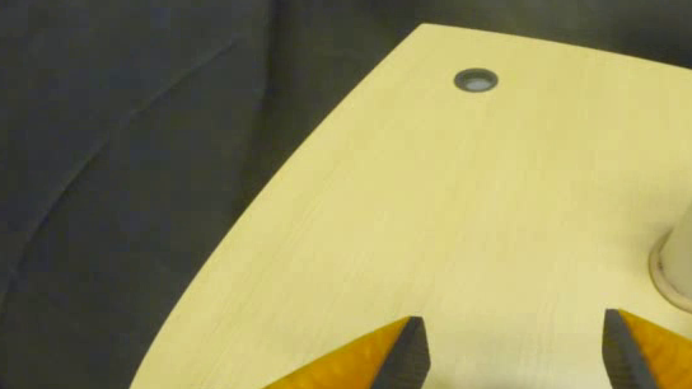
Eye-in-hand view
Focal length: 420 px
Query: Is the round coaster at (672, 293) at less than 400 millimeters from the camera?
Result: yes
Query: Estimate the true distance between the spot at pixel (365, 31) and the round coaster at (672, 293).
Result: The Euclidean distance from the spot at pixel (365, 31) to the round coaster at (672, 293) measures 846 millimeters.
Query: How much is the distance from the spot at pixel (283, 41) to the spot at pixel (473, 247)?
Result: The straight-line distance between the spot at pixel (283, 41) and the spot at pixel (473, 247) is 790 millimeters.
Query: So how far is the spot at pixel (272, 261) from the spot at pixel (676, 90)?
Result: As the crow flies, the spot at pixel (272, 261) to the spot at pixel (676, 90) is 579 millimeters.
Query: Which is closer to the camera if you compare the spot at pixel (289, 43) and the spot at pixel (272, 261)?
Result: The nearer to the camera, of the spot at pixel (289, 43) and the spot at pixel (272, 261), is the spot at pixel (272, 261).
